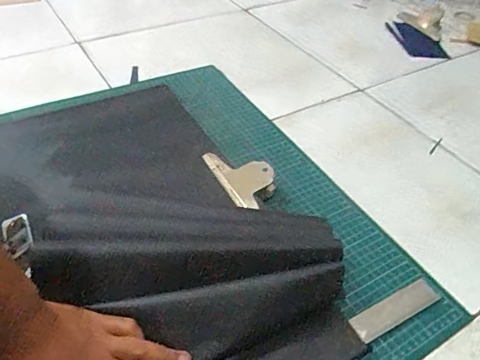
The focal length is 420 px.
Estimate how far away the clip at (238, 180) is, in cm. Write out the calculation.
Endpoints: (203, 162), (274, 173)
True span ≈ 9.7 cm
Span in the image = √((274 − 203)² + (173 − 162)²) = 72 px
Depth = focal length × true span / span in the image = 420 × 9.7 / 72 = 56.6 cm
